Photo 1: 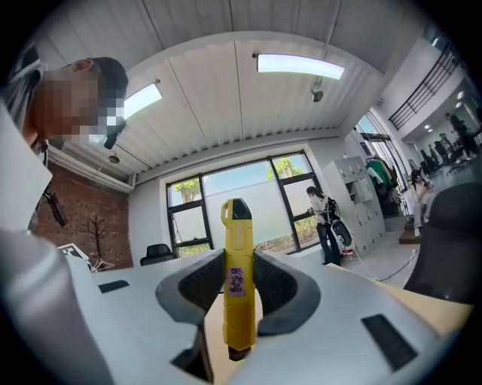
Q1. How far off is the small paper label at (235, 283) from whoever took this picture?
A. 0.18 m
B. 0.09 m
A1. B.

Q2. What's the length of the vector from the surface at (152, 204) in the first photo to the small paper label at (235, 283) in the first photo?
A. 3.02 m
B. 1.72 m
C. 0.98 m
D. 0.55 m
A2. A.

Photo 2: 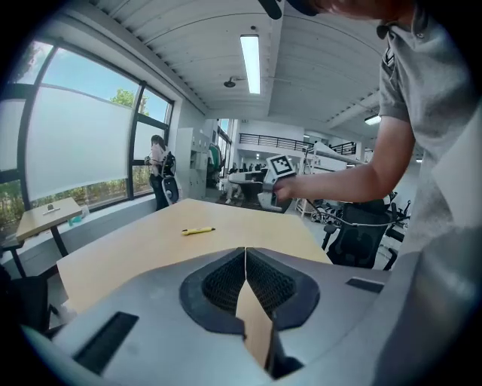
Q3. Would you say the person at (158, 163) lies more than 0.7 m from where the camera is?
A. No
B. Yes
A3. B.

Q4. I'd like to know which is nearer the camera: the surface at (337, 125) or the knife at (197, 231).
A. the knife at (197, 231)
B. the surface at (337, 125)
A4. A.

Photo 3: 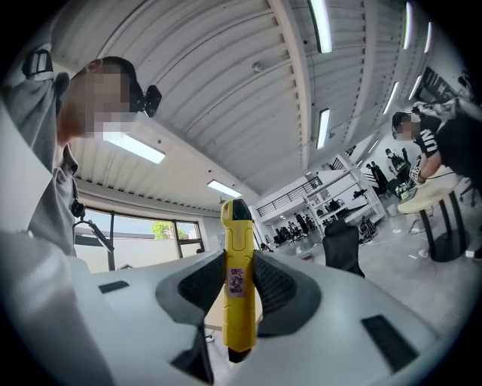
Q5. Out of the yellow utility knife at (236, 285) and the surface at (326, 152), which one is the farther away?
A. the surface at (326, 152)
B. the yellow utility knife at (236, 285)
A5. A.

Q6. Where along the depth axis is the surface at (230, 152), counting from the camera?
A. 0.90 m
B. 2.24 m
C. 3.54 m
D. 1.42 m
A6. B.

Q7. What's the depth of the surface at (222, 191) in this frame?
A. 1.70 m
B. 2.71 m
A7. B.

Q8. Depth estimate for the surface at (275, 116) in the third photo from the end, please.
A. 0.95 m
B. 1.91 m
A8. B.

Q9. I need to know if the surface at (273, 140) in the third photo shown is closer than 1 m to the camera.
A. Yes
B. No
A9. B.

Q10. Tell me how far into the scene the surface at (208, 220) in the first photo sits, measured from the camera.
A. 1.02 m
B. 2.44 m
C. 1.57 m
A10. B.

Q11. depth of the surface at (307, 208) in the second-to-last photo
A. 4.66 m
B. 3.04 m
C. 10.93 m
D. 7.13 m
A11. B.

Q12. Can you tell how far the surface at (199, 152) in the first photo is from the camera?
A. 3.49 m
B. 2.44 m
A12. B.

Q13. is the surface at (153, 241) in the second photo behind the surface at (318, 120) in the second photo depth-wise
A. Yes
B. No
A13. B.

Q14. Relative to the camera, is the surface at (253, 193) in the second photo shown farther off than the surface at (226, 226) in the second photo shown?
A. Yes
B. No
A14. B.

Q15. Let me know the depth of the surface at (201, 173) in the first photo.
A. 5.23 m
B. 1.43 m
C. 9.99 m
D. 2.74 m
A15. D.

